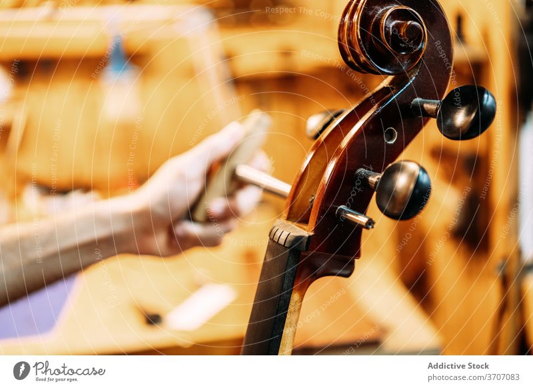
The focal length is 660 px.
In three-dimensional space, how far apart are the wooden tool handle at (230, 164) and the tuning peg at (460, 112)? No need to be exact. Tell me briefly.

approx 177 mm

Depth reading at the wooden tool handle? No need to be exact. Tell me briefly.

Roughly 462 mm.

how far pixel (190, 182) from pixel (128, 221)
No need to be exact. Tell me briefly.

Looks like 52 mm.

